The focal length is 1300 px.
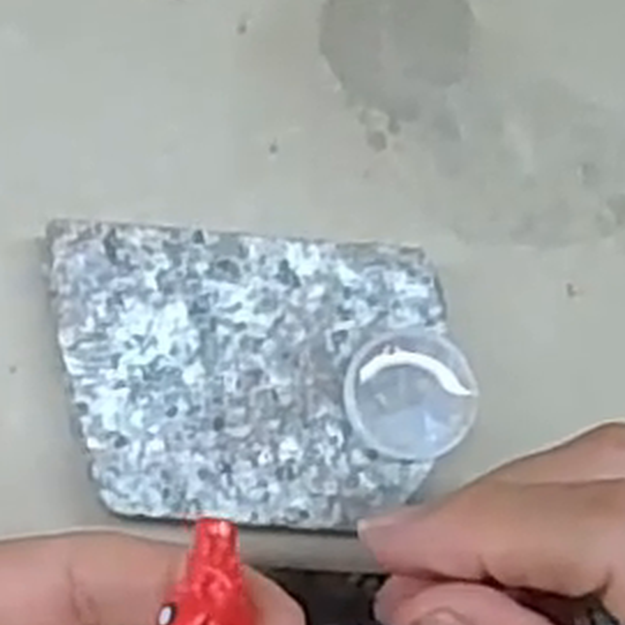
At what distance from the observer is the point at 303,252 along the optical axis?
0.910 ft

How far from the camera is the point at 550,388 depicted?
0.300 meters

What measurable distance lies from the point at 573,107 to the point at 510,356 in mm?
60

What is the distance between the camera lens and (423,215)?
301mm

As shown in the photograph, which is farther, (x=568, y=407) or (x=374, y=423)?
(x=568, y=407)

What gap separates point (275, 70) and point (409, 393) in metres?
0.082

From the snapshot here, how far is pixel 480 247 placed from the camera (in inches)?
11.89

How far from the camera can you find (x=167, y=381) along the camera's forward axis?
0.267m

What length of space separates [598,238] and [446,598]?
13.3 cm

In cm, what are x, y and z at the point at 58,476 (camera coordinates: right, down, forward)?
(-5.5, 3.5, 27.7)

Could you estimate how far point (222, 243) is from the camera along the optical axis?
275 millimetres

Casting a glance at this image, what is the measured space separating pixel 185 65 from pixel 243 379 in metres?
0.075

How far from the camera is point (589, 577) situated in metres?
0.194

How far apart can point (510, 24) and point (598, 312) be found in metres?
0.069

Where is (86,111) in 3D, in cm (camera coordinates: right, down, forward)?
(-5.0, -4.4, 29.2)

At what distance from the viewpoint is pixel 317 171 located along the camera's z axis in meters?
0.300

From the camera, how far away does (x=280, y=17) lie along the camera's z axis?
0.306 m

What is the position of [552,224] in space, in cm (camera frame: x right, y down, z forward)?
(5.4, -1.9, 30.8)
